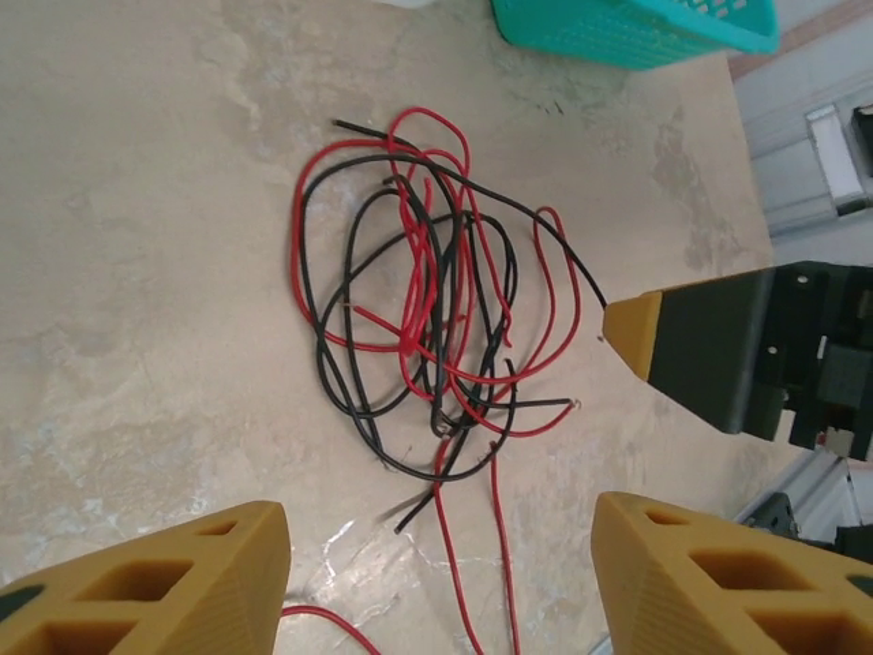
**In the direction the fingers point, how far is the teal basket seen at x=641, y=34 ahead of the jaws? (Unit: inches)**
13.7 in more.

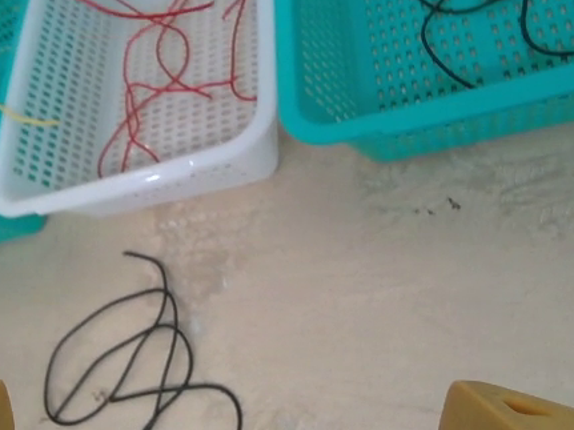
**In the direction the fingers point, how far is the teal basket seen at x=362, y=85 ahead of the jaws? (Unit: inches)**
14.4 in more.

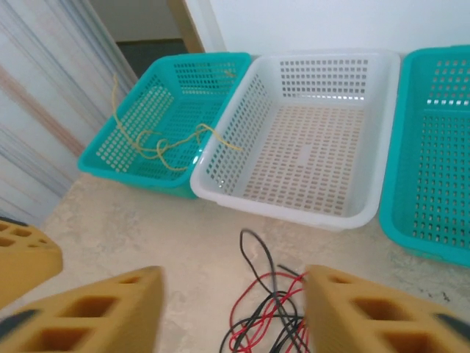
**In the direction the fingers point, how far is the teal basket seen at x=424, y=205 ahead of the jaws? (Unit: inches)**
11.6 in more.

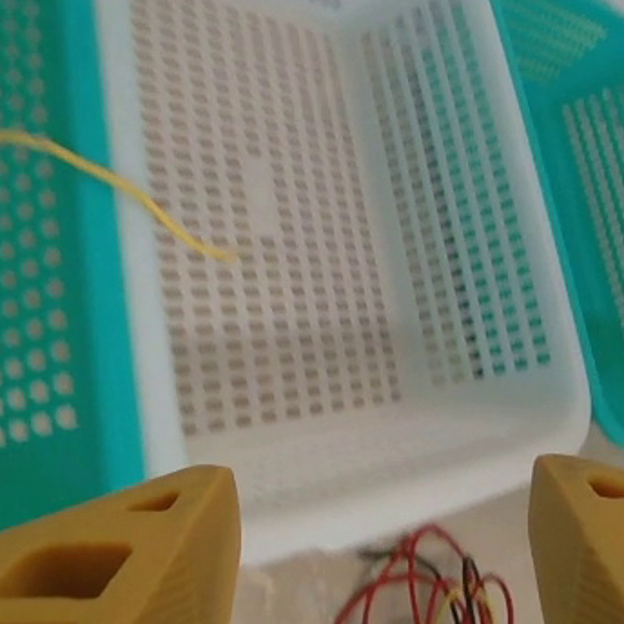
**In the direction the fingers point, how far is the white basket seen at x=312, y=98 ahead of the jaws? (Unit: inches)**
15.3 in more.

